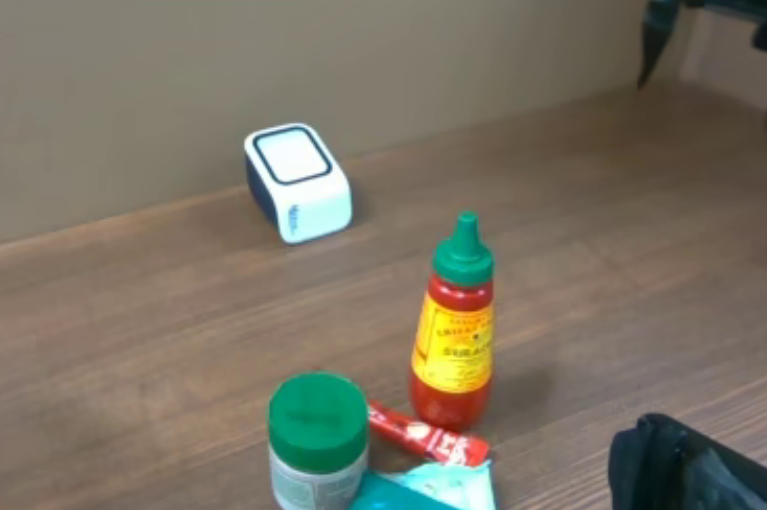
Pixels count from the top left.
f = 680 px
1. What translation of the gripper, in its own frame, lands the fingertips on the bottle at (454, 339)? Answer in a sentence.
It's 104 mm right, 216 mm down and 313 mm forward.
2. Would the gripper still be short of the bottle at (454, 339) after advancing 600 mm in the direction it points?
no
